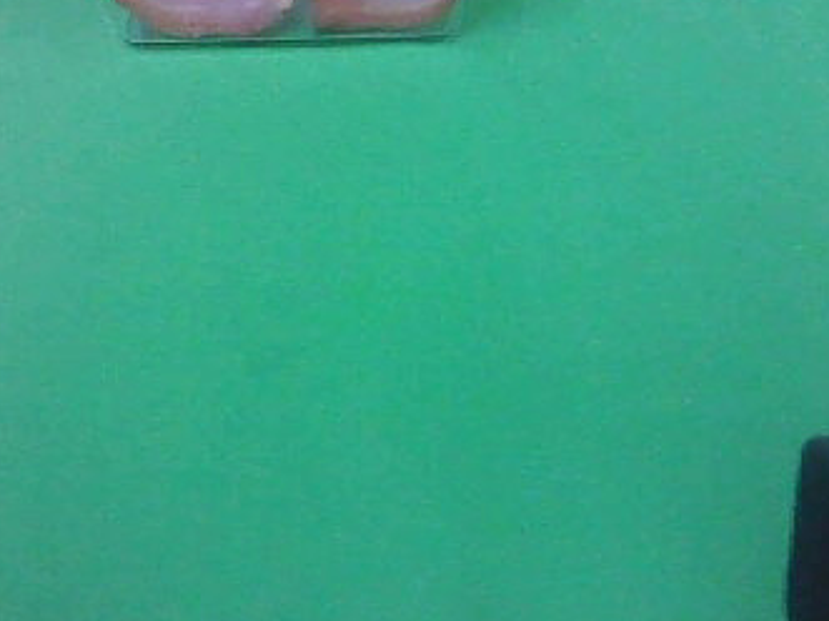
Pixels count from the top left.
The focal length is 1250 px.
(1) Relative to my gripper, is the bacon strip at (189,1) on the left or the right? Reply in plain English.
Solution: Confirmed: left.
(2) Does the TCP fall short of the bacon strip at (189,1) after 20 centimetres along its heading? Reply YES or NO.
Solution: YES
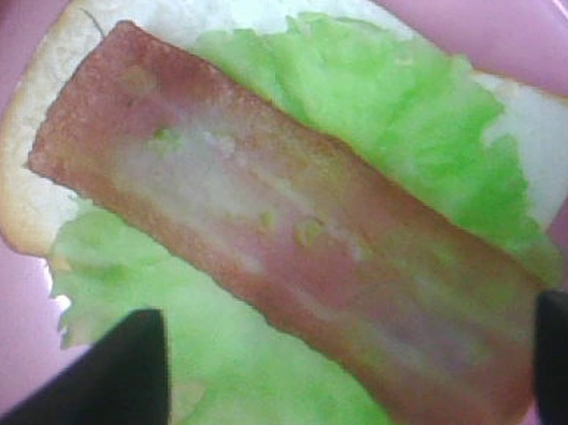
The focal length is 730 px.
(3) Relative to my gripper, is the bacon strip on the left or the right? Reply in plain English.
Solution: Confirmed: left.
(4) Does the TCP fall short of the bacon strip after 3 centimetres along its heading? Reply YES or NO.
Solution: YES
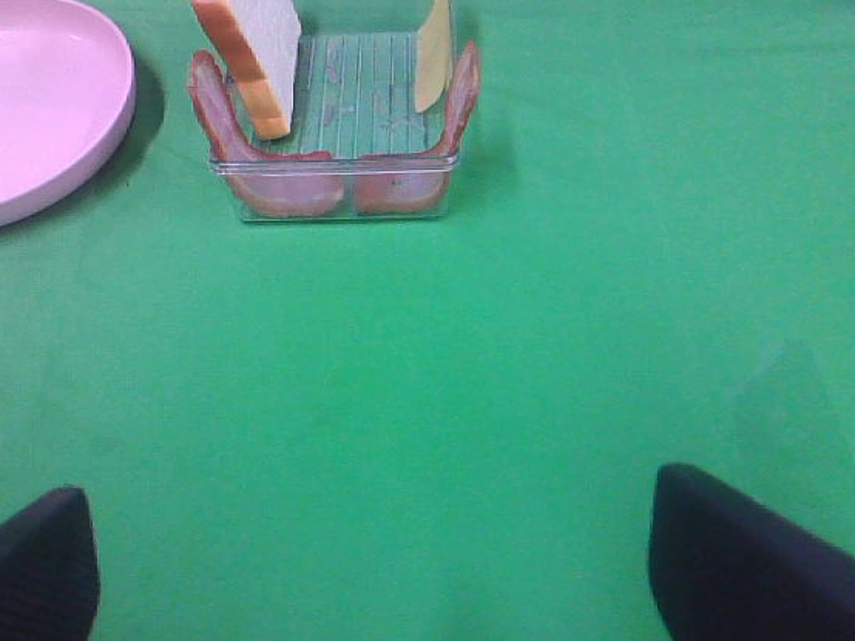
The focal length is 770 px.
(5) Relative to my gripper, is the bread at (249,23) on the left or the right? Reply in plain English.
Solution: Confirmed: left.
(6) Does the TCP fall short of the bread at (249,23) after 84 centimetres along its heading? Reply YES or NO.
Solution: NO
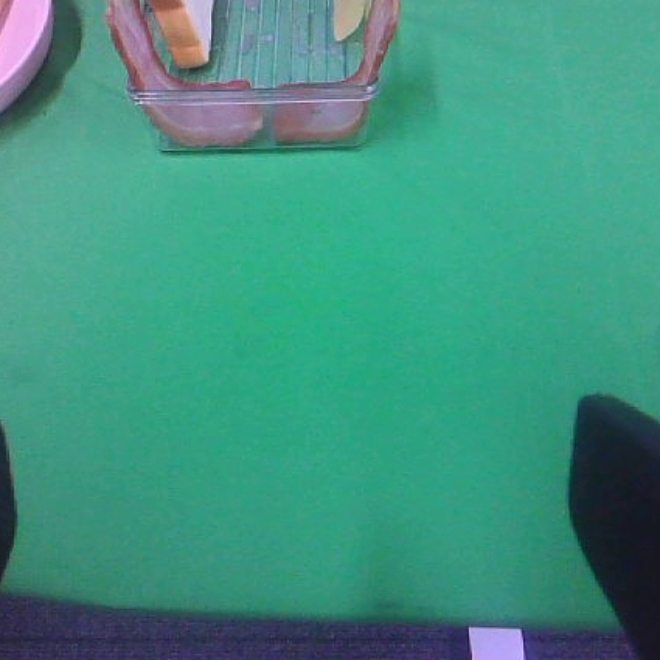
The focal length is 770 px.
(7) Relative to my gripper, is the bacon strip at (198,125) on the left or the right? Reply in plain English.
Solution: Confirmed: left.
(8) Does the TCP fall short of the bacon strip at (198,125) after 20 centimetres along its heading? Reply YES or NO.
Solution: YES
